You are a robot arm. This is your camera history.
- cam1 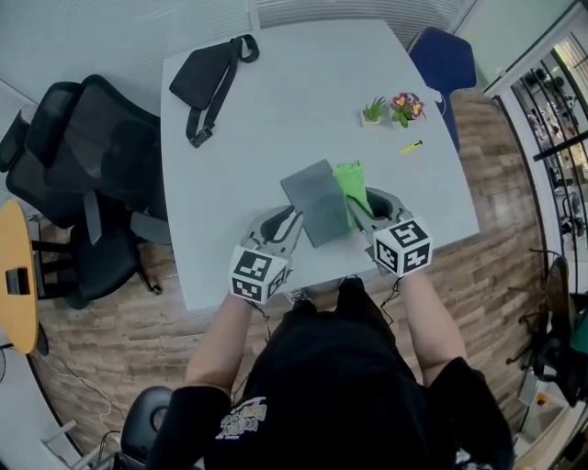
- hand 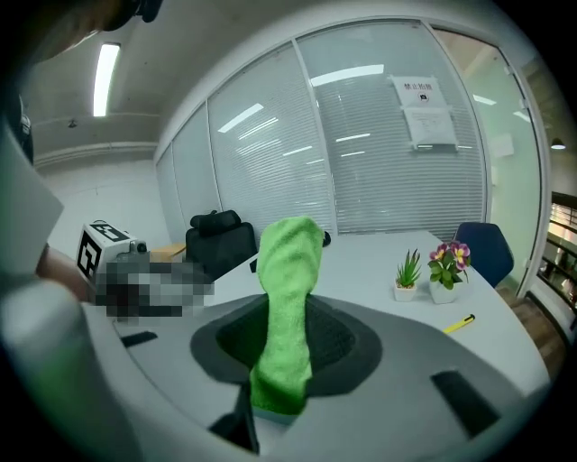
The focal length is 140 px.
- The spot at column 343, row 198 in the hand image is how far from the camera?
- 0.801 m
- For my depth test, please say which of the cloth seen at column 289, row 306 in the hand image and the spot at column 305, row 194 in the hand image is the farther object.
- the spot at column 305, row 194 in the hand image
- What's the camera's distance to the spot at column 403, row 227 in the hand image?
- 0.671 m
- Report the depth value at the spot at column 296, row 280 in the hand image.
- 0.100 m
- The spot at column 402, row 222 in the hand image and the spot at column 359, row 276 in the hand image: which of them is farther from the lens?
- the spot at column 402, row 222 in the hand image
